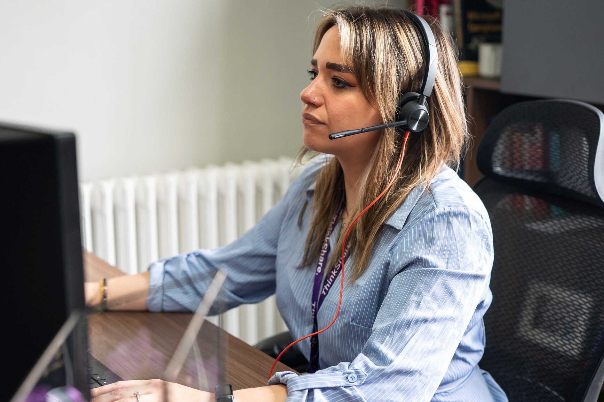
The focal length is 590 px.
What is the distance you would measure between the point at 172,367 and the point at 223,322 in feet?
0.30

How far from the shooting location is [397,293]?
859mm

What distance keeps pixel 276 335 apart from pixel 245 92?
1032mm

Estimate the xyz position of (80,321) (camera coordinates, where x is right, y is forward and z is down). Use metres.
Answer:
(-0.17, 0.44, 0.09)

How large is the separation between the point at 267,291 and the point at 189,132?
0.84 meters

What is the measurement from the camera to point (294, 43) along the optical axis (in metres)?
2.10

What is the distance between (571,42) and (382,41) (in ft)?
2.67

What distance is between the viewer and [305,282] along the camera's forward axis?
3.60 feet

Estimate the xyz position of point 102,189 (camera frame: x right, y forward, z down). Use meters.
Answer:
(-0.58, 1.71, -0.03)

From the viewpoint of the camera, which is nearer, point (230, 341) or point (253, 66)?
point (230, 341)

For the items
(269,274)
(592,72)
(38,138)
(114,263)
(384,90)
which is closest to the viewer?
(38,138)

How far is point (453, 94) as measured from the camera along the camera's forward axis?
42.2 inches

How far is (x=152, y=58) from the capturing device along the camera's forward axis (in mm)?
1830

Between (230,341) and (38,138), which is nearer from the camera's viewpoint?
(38,138)

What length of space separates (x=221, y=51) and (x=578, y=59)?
1087 mm

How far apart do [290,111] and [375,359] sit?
1477 mm

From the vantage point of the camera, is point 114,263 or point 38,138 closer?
point 38,138

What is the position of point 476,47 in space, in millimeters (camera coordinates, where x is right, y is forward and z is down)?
(590, 1978, -520)

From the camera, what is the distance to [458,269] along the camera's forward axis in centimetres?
87

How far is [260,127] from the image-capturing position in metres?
2.12

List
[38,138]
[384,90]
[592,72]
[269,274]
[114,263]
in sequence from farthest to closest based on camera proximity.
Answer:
[114,263] > [592,72] > [269,274] > [384,90] > [38,138]

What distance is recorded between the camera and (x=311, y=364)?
3.50 feet

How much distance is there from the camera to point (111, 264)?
5.91 ft
